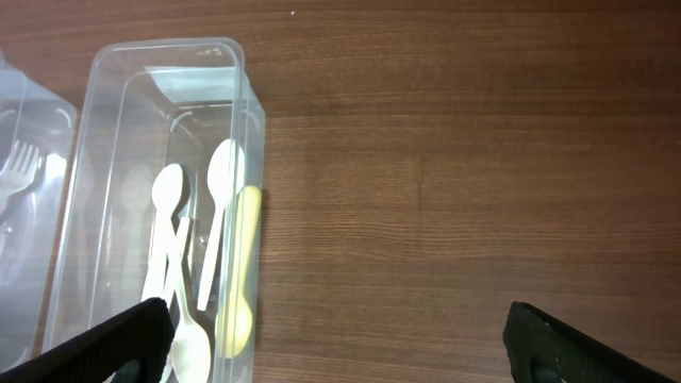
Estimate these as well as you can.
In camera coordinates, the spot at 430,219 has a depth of 33 cm.
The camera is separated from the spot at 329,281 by 33 cm.
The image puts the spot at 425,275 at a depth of 32 cm.
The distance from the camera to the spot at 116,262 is 35 cm.
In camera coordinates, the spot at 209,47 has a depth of 29 cm.
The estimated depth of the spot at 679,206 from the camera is 32 cm.
